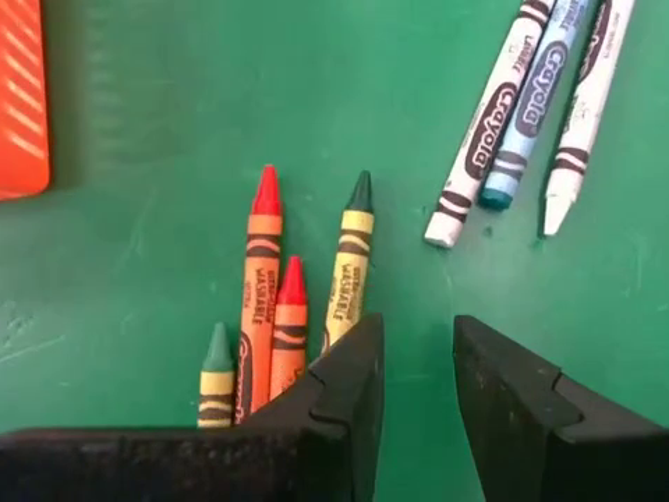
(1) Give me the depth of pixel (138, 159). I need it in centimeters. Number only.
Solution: 13.8
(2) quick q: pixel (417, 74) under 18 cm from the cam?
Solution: Yep.
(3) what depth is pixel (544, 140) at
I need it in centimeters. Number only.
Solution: 12.2
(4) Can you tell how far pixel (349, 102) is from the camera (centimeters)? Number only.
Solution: 13.2
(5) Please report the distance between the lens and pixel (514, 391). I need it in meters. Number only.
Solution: 0.067
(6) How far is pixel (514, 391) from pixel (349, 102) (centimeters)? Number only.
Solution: 9.5
